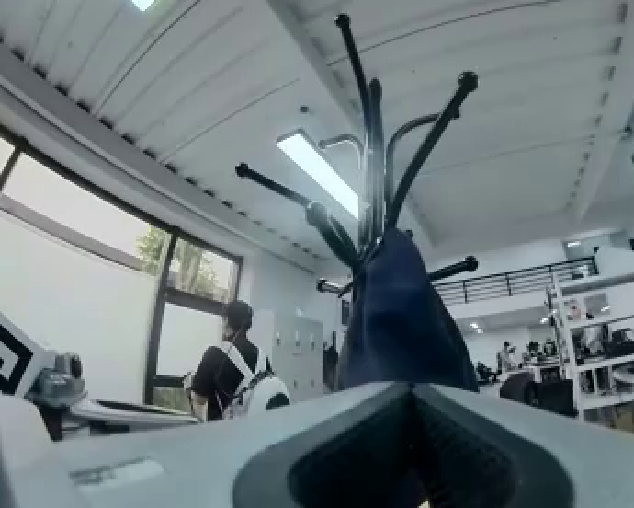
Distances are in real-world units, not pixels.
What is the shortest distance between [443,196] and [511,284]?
4150mm

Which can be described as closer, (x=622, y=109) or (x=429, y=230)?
(x=622, y=109)

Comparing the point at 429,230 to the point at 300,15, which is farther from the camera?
the point at 429,230

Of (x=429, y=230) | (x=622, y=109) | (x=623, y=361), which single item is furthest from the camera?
(x=429, y=230)

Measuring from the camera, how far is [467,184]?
2347 millimetres

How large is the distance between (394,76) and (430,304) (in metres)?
1.779

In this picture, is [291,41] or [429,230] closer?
[291,41]

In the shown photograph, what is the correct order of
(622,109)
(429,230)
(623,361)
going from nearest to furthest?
(622,109)
(623,361)
(429,230)

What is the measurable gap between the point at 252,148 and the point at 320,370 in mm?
2577

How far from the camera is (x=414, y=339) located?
0.583 feet

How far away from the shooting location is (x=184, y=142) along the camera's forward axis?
229.7 centimetres

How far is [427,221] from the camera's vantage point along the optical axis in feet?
10.043

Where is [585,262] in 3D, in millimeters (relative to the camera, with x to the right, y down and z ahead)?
(6106, 239, 4429)

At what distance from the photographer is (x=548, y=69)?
1.112 meters

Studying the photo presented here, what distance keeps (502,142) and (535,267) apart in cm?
464.9

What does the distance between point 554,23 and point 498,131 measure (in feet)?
2.987

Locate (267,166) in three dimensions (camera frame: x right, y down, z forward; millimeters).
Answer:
(-458, -757, 2484)

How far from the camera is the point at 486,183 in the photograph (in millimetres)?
2268

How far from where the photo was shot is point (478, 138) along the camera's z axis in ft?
5.915

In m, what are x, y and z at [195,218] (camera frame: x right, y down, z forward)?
(-1.271, -0.359, 2.975)

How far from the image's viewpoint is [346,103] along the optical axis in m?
1.672

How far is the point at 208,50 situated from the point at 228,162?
1.055m

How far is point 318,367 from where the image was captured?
3.343 meters
